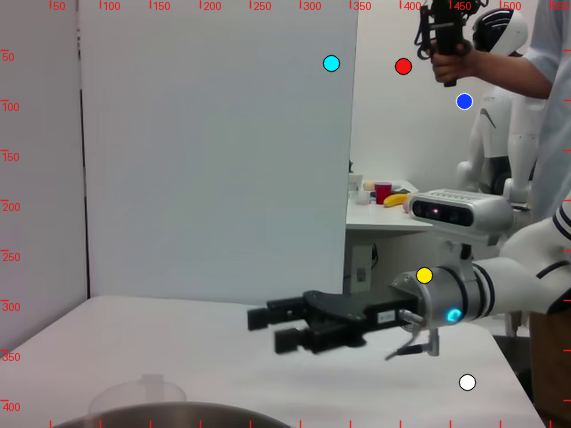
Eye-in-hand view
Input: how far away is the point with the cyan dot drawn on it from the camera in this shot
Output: about 2.5 feet
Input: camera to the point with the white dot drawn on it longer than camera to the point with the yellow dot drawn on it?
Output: yes
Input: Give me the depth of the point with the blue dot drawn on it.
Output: about 7.6 feet
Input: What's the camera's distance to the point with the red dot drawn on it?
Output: about 7.6 feet
